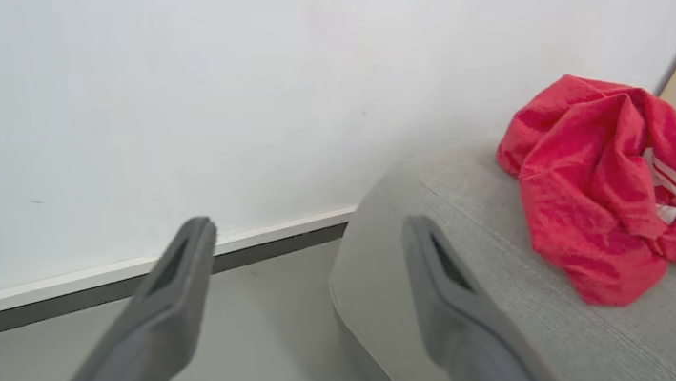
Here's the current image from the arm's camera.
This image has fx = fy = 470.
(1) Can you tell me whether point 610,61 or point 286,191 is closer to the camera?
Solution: Point 286,191
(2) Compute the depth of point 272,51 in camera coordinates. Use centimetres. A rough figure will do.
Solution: 61 centimetres
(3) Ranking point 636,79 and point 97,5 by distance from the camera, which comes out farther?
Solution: Point 636,79
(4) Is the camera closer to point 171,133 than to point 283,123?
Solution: Yes
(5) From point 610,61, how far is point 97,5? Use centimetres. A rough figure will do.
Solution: 122 centimetres
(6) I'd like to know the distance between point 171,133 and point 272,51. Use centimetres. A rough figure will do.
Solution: 17 centimetres
